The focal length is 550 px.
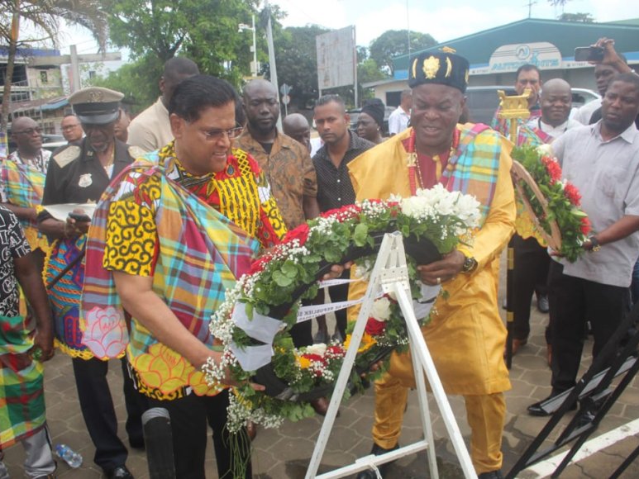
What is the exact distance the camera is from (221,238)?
7.63ft

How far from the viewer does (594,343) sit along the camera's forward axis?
411 centimetres

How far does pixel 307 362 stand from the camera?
7.43ft

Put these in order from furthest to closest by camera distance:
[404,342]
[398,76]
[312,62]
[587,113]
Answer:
[312,62] → [398,76] → [587,113] → [404,342]

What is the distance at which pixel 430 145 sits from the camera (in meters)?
3.04

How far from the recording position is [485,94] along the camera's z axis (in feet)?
49.3

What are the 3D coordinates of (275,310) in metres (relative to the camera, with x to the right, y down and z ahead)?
(-0.16, 0.25, 1.93)

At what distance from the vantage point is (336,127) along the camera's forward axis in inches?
198

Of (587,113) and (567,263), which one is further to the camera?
(587,113)

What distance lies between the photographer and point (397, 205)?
2129mm

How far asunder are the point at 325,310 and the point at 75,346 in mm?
1960

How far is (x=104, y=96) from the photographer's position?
369 cm

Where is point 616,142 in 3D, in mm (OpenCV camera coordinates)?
(2088, -684, 3870)

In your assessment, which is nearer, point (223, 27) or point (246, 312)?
point (246, 312)

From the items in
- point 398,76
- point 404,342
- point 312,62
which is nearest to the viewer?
point 404,342

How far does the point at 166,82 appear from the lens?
4.19m

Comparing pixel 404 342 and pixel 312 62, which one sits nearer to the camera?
pixel 404 342

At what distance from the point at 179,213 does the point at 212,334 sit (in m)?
0.51

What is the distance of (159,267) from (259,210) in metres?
0.60

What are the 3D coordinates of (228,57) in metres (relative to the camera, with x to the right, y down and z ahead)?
(-4.82, -9.65, 28.88)

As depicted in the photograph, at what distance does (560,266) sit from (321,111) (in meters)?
2.55

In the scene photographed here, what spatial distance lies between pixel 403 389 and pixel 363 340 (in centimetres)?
108

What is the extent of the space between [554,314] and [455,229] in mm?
2494
